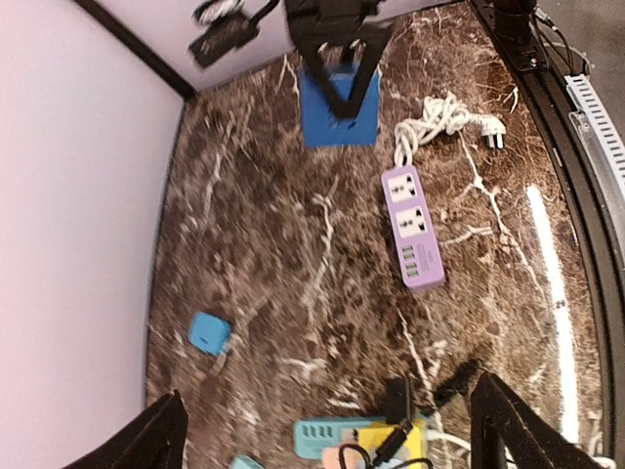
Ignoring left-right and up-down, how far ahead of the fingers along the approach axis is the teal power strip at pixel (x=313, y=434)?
16.8 cm

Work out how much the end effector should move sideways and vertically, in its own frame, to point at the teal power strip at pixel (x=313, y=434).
0.8 cm right, 27.9 cm down

